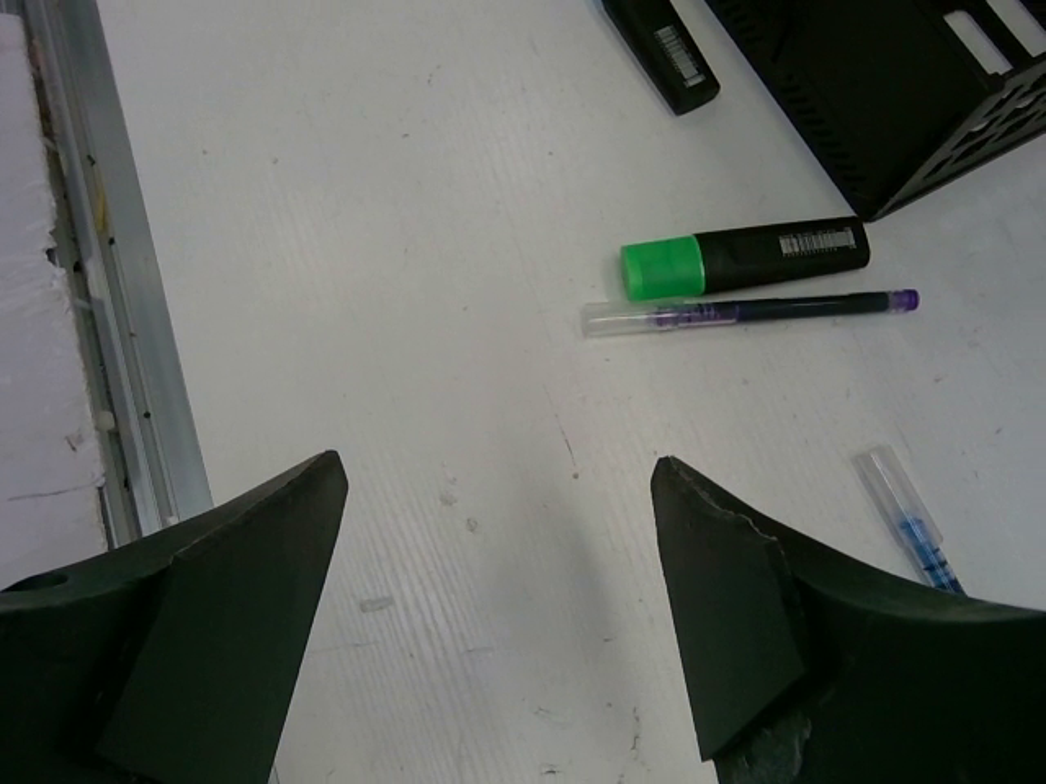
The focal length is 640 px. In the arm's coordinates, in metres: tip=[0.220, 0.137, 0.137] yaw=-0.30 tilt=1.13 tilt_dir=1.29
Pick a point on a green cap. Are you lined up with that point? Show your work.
Green cap: pixel (666, 268)
Going straight down, the gripper lands at: (523, 512)
Offset right in the image ~ 0.061 m
Offset up in the image ~ 0.101 m
Image right, in the arm's axes = (cos(yaw), sin(yaw)) = (cos(-0.30), sin(-0.30)) = (0.955, -0.296)
Image up, in the arm's axes = (-sin(yaw), cos(yaw)) = (0.296, 0.955)
Move = offset right * image right + offset up * image up = 0.061 * (0.955, -0.296) + 0.101 * (0.296, 0.955) = (0.088, 0.078) m
Target = tip + move = (0.220, 0.137) + (0.088, 0.078) = (0.308, 0.215) m
Distance to move = sqrt(0.088**2 + 0.078**2) = 0.118 m
Lined up (within 0.02 m)? 0.118 >= 0.02, so no
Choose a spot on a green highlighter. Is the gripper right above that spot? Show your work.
Green highlighter: pixel (713, 262)
Going straight down, the gripper lands at: (523, 512)
Offset right in the image ~ 0.081 m
Offset up in the image ~ 0.104 m
Image right, in the arm's axes = (cos(yaw), sin(yaw)) = (cos(-0.30), sin(-0.30)) = (0.955, -0.296)
Image up, in the arm's axes = (-sin(yaw), cos(yaw)) = (0.296, 0.955)
Move = offset right * image right + offset up * image up = 0.081 * (0.955, -0.296) + 0.104 * (0.296, 0.955) = (0.108, 0.075) m
Target = tip + move = (0.220, 0.137) + (0.108, 0.075) = (0.328, 0.212) m
Distance to move = sqrt(0.108**2 + 0.075**2) = 0.131 m
Lined up (within 0.02 m)? 0.131 >= 0.02, so no
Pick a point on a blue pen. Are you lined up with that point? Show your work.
Blue pen: pixel (899, 502)
Going straight down, the gripper lands at: (523, 512)
Offset right in the image ~ 0.154 m
Offset up in the image ~ 0.004 m
Image right, in the arm's axes = (cos(yaw), sin(yaw)) = (cos(-0.30), sin(-0.30)) = (0.955, -0.296)
Image up, in the arm's axes = (-sin(yaw), cos(yaw)) = (0.296, 0.955)
Move = offset right * image right + offset up * image up = 0.154 * (0.955, -0.296) + 0.004 * (0.296, 0.955) = (0.148, -0.042) m
Target = tip + move = (0.220, 0.137) + (0.148, -0.042) = (0.368, 0.095) m
Distance to move = sqrt(0.148**2 + (-0.042)**2) = 0.154 m
Lined up (within 0.02 m)? 0.154 >= 0.02, so no
